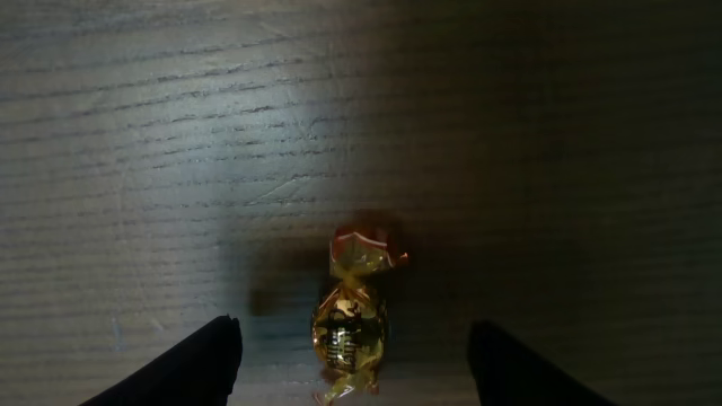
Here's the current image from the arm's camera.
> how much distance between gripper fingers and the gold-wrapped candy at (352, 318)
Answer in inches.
0.2 inches
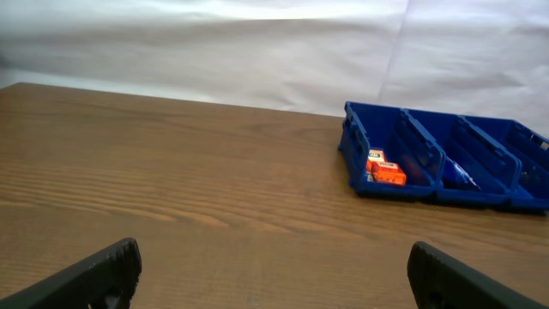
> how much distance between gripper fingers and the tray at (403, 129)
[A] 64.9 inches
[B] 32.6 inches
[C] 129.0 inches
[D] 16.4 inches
[D] 16.4 inches
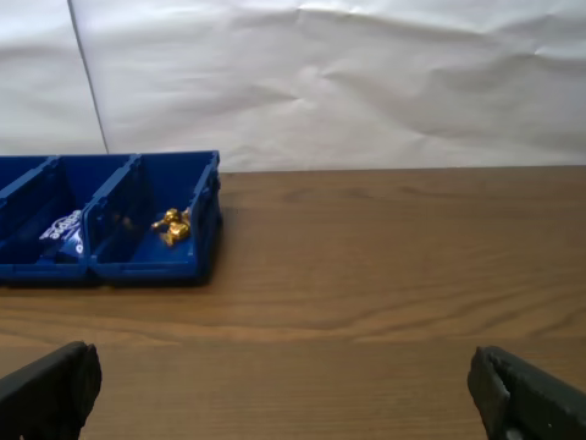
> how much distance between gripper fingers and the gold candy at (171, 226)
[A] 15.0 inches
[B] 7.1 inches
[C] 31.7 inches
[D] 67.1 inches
[A] 15.0 inches
